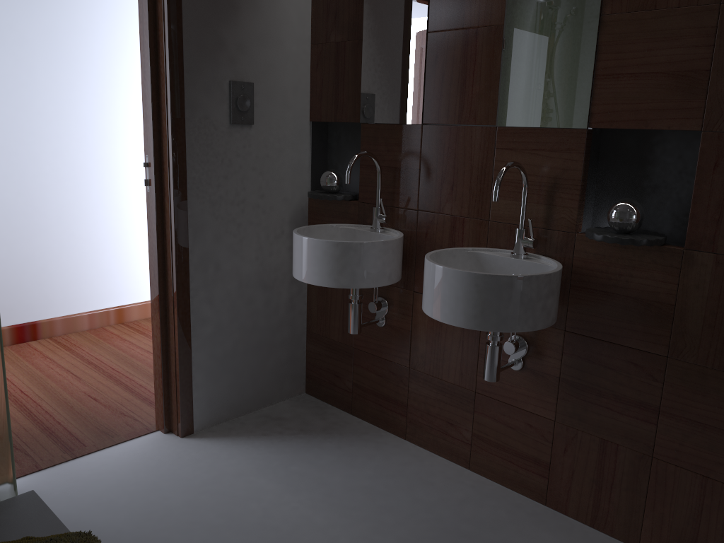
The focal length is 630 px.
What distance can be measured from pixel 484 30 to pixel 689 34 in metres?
0.64

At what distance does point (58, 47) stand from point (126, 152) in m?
0.67

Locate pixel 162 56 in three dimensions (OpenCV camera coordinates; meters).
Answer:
(-0.71, -0.77, 2.24)

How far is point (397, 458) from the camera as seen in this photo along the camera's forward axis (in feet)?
8.02

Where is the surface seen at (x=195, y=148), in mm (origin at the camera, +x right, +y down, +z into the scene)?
(-626, -464, 2357)

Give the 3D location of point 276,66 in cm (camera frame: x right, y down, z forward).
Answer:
(-35, -84, 255)

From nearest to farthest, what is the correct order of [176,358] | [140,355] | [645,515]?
[645,515], [176,358], [140,355]

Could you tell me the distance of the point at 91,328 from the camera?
12.5 feet

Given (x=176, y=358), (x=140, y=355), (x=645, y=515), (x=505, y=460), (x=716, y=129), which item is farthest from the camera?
(x=140, y=355)

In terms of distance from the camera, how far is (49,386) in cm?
298

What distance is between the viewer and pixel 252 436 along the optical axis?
101 inches

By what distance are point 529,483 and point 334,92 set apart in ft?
5.54

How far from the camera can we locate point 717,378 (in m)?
1.72

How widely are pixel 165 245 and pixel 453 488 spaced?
1407 millimetres

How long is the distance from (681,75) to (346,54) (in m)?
1.30

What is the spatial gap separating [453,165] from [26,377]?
2.32 meters

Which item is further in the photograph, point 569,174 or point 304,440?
point 304,440

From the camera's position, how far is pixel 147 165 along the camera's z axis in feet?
7.75

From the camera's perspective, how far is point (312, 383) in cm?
296

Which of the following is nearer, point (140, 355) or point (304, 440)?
point (304, 440)

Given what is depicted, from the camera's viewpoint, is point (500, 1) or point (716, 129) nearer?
point (716, 129)

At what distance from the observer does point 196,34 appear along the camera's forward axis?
2277 millimetres

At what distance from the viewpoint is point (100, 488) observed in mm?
2174
